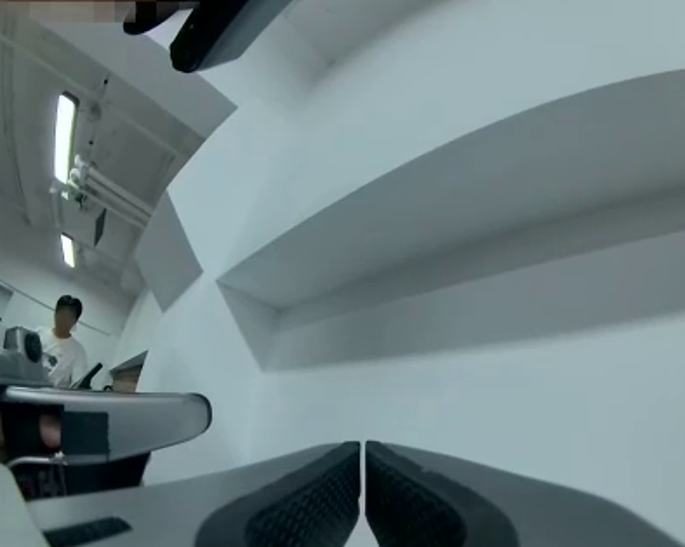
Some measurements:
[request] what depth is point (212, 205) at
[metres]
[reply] approximately 0.561 m
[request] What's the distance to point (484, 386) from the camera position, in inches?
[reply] approximately 9.0 in
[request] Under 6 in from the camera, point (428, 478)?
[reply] yes
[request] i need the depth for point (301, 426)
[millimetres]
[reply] approximately 366 mm
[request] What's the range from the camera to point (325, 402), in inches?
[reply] approximately 14.2 in
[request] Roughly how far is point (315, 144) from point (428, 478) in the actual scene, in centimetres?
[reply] approximately 55.9 cm
